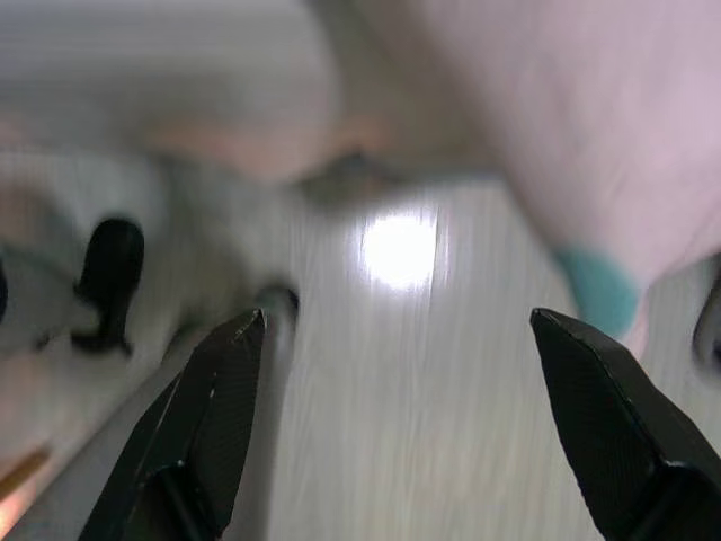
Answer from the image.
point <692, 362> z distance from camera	68 centimeters
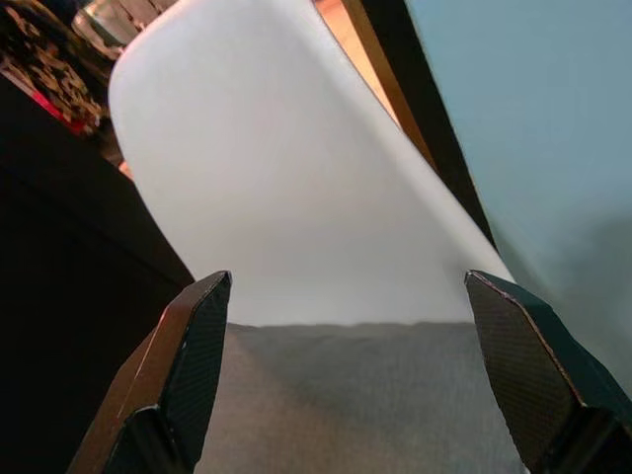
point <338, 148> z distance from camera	34 centimeters
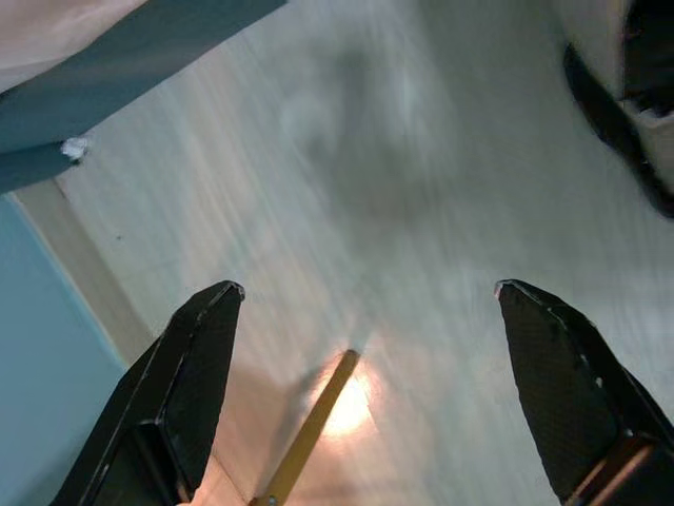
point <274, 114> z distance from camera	50 centimeters
